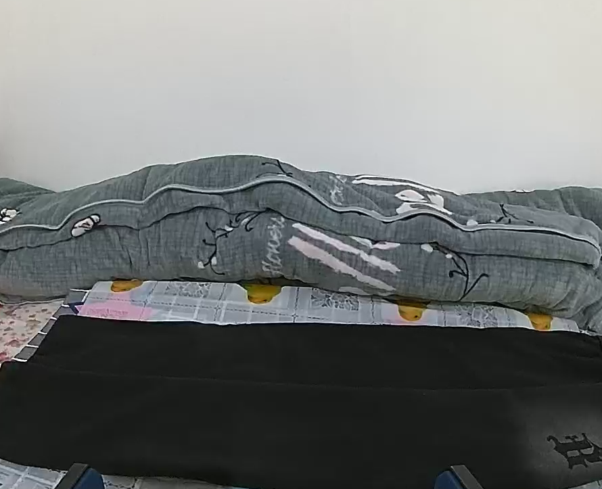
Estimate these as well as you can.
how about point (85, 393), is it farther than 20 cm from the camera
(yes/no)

yes

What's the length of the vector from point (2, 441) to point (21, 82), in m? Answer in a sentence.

The real-world distance between point (2, 441) and point (21, 82) is approximately 1.002 m.

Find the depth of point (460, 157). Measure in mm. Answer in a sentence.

Relative to the camera, point (460, 157) sits at a depth of 917 mm.

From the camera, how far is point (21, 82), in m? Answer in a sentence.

The estimated depth of point (21, 82) from the camera is 0.911 m.

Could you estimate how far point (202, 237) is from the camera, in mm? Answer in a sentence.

From where the picture was taken, point (202, 237) is about 711 mm away.

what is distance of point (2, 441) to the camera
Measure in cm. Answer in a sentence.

The depth of point (2, 441) is 32.6 cm.

